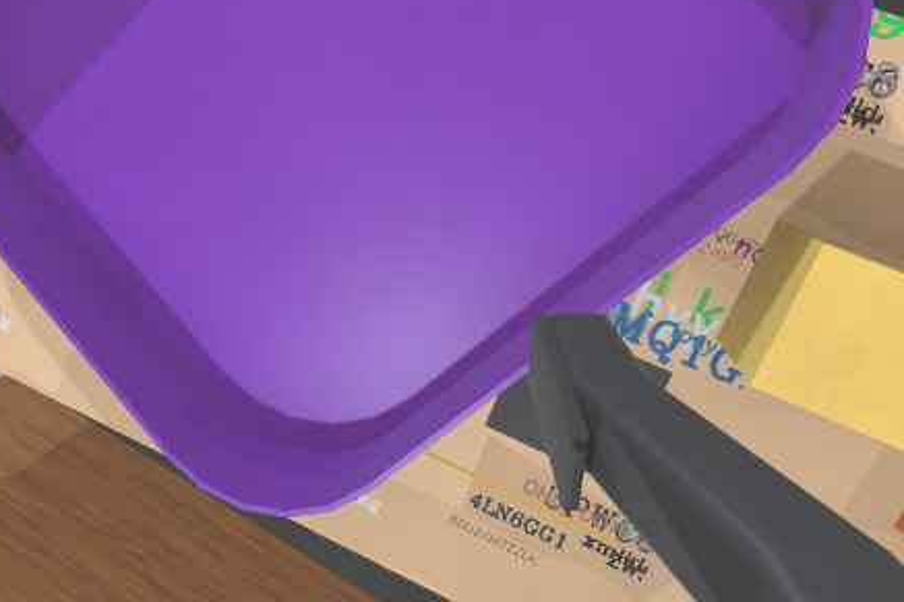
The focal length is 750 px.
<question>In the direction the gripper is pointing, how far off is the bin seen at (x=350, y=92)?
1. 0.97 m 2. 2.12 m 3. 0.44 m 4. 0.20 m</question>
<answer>4</answer>
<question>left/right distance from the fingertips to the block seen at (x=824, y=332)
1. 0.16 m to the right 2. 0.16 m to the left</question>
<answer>1</answer>
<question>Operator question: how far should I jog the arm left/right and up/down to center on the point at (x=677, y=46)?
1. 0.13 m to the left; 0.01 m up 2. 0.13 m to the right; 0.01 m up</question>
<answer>2</answer>
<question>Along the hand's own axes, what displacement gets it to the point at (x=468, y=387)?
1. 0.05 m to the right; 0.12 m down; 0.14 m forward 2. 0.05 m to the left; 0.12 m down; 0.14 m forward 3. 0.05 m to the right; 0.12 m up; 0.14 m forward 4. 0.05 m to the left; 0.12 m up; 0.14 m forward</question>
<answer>1</answer>
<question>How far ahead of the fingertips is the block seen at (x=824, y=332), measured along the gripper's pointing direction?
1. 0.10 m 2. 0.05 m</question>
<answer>1</answer>
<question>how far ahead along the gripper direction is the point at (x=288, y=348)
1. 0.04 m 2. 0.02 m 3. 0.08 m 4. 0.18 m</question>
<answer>4</answer>
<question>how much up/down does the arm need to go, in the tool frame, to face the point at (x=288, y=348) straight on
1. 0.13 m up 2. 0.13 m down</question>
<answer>2</answer>
